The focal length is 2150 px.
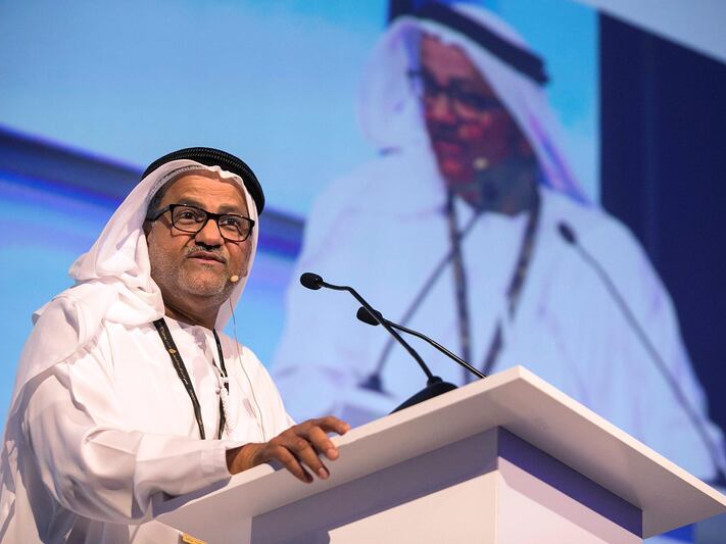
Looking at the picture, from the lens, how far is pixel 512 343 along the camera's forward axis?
905cm

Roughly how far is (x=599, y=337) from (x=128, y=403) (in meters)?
4.63

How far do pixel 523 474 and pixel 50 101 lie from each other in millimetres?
4265

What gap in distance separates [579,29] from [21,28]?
3.56 m

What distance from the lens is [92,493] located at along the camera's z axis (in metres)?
4.20

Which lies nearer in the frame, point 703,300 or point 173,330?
point 173,330

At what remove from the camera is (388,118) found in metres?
9.02

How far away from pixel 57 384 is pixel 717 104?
706 cm

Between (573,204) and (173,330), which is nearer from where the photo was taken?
(173,330)

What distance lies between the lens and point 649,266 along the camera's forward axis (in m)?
10.1

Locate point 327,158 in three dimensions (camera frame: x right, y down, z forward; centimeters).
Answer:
(-14, -45, 860)

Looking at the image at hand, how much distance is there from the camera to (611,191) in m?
10.1

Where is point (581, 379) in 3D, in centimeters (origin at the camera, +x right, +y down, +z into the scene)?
(94, 46, 925)

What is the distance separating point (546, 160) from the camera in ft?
32.0

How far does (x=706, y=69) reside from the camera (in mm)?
11160

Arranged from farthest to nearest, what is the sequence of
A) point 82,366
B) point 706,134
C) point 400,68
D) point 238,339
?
1. point 706,134
2. point 400,68
3. point 238,339
4. point 82,366

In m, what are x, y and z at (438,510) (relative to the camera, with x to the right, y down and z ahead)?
(0.13, 0.40, 3.58)

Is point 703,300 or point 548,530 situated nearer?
point 548,530

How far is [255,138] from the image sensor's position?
8298 millimetres

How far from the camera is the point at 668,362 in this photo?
9.78m

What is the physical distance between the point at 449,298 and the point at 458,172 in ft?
2.21

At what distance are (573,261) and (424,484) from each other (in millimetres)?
5990

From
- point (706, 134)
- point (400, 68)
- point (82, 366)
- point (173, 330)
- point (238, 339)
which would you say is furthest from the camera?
point (706, 134)
